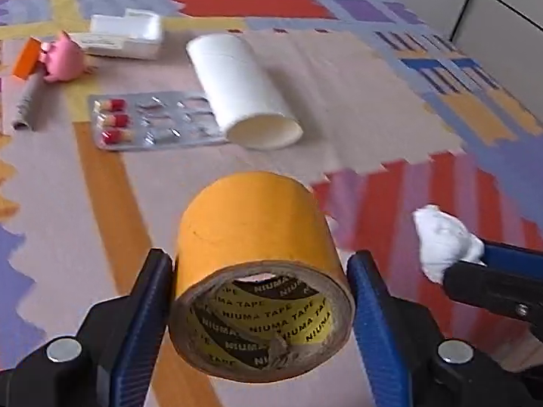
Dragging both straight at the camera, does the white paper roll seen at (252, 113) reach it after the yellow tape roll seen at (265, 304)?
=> Yes.
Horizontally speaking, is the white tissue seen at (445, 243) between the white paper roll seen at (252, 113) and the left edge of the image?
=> No.
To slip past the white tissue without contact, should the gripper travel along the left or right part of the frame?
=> Left.
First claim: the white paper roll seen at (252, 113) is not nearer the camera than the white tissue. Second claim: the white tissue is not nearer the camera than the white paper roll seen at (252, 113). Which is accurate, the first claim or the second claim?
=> The first claim.
